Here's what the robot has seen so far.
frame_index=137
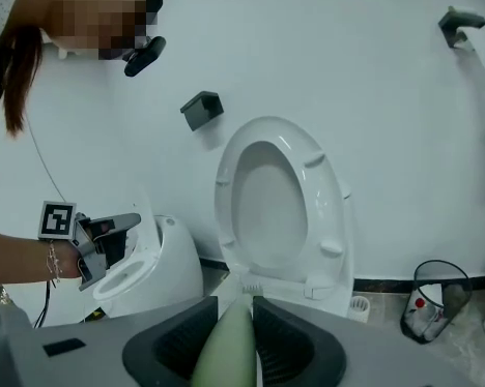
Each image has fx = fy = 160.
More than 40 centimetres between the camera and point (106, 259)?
No.
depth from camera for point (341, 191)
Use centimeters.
~27.9 centimetres.
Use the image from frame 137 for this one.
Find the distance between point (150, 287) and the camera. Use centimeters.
~59.6 centimetres.
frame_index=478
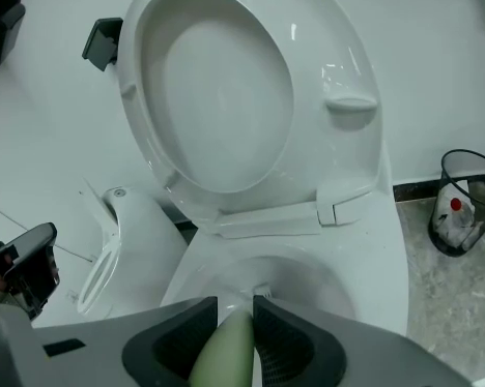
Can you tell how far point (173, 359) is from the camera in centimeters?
~4.7 centimetres.
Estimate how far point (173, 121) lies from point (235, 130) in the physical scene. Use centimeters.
~10.8 centimetres.
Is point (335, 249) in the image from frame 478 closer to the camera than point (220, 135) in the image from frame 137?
Yes.
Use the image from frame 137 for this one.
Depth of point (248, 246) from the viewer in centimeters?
~44.5 centimetres.
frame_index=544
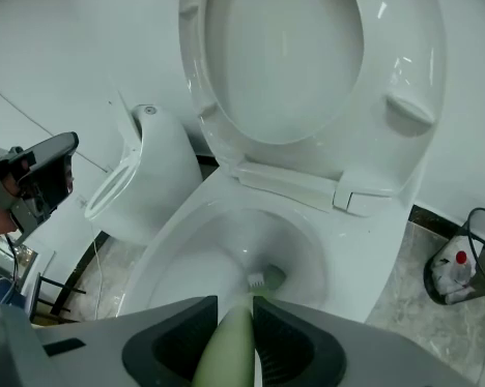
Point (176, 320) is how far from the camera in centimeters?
~5.7 centimetres.
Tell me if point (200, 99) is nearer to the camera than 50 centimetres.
Yes.
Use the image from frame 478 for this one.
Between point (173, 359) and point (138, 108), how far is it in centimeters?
~33.9 centimetres.
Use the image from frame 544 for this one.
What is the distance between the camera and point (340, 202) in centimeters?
~18.8 centimetres.
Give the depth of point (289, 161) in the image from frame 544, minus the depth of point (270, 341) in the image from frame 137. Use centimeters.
16.9 centimetres.
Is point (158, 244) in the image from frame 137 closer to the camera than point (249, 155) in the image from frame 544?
No.
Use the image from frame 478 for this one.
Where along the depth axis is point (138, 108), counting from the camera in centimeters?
~23.7 centimetres.
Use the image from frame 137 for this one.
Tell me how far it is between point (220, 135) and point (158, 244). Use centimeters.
~65.3 centimetres.
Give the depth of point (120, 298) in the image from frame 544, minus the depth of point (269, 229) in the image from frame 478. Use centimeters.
43.3 centimetres.
